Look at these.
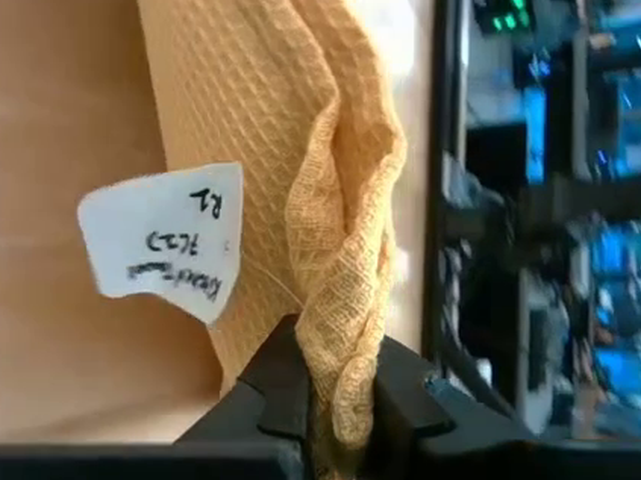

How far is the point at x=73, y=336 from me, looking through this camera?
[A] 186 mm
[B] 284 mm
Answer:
[A] 186 mm
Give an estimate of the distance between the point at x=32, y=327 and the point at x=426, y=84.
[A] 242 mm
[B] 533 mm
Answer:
[B] 533 mm
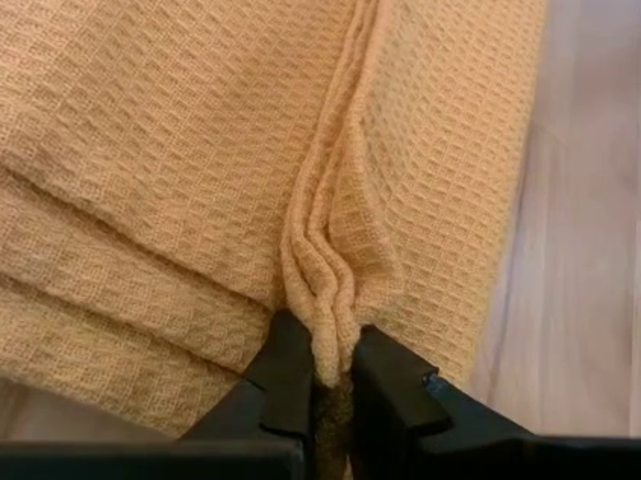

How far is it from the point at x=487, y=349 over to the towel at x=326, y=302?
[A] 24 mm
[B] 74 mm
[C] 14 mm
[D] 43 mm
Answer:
[B] 74 mm
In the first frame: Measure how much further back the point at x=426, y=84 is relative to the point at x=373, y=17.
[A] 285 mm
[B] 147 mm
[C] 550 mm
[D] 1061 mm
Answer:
[B] 147 mm
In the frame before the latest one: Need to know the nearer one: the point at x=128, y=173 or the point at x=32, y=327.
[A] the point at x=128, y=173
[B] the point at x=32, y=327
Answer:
[B] the point at x=32, y=327
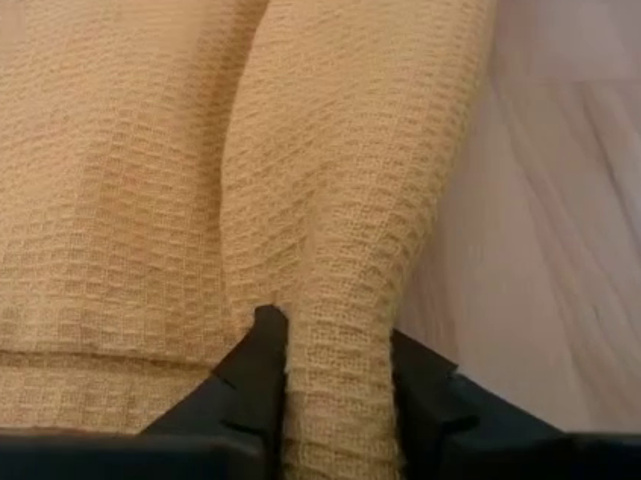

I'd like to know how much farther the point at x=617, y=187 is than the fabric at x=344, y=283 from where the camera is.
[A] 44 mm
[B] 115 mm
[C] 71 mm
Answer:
[A] 44 mm
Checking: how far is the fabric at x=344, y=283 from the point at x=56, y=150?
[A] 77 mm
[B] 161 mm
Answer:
[A] 77 mm
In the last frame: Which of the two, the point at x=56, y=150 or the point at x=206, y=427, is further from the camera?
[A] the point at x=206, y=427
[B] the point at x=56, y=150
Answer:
[B] the point at x=56, y=150
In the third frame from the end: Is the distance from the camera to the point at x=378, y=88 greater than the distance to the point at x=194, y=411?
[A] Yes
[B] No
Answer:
[B] No
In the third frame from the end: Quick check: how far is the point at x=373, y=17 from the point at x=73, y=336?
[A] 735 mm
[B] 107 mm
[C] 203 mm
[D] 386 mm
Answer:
[D] 386 mm
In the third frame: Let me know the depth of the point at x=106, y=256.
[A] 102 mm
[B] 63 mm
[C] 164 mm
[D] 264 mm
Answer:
[A] 102 mm
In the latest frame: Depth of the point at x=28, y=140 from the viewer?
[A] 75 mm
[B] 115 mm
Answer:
[B] 115 mm
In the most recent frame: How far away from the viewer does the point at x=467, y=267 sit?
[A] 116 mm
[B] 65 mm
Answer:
[A] 116 mm
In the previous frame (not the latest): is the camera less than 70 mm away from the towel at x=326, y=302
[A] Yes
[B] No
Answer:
[B] No
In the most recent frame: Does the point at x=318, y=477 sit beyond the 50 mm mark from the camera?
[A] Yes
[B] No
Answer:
[A] Yes
